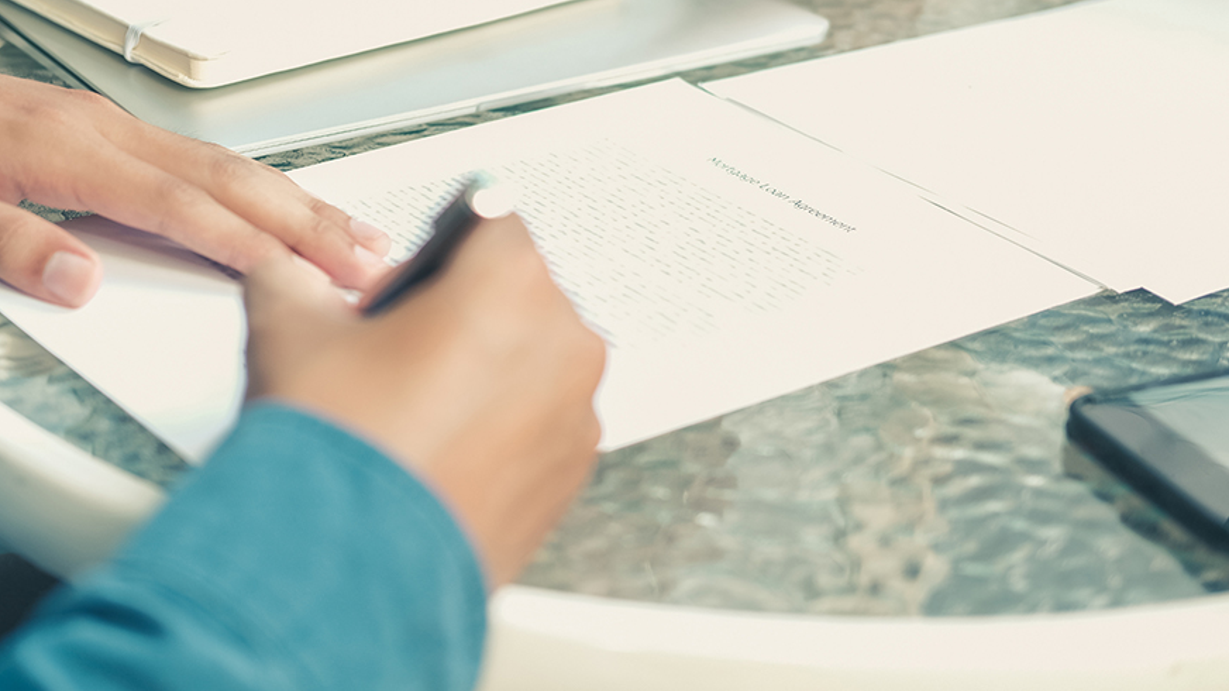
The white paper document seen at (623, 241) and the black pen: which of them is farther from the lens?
white paper document
